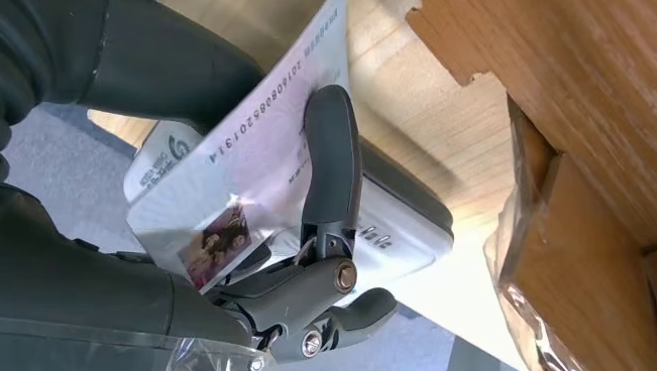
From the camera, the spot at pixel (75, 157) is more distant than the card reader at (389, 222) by 1.22 metres.
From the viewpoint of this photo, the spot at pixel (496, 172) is 0.18 metres away.
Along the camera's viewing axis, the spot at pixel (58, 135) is 1.31 metres out.
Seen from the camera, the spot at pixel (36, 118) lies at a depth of 1.26 metres.
